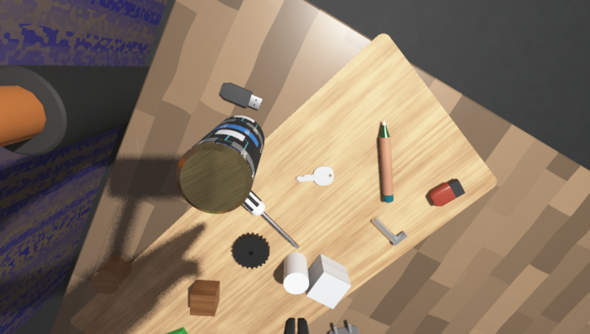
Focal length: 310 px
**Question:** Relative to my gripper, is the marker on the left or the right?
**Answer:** Right

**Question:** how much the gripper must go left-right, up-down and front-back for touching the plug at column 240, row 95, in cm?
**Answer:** 5.8 centimetres left, 5.6 centimetres up, 24.8 centimetres forward

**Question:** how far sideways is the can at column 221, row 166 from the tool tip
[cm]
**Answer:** 5.1 centimetres left

